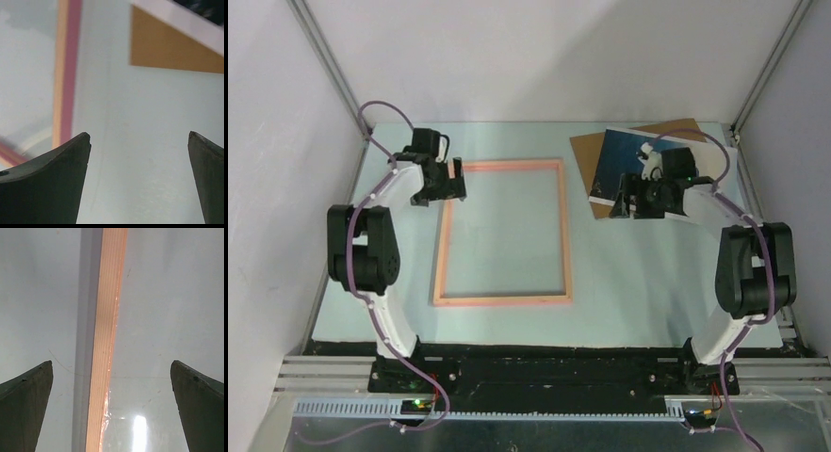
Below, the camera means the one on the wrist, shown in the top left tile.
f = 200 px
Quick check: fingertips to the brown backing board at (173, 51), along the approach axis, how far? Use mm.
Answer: Around 84 millimeters
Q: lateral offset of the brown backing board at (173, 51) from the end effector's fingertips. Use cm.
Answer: 3.3 centimeters right
